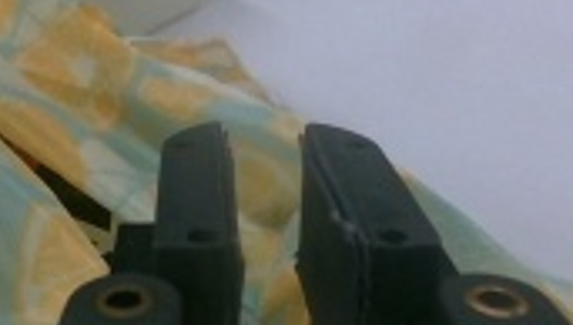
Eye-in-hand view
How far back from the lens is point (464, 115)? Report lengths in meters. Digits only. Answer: 0.317
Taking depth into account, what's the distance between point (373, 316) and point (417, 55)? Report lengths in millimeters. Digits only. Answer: 285
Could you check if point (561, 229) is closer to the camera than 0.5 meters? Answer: Yes
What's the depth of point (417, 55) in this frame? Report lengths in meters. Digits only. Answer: 0.350
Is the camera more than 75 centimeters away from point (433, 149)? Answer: No
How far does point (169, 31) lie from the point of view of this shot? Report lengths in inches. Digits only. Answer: 15.1
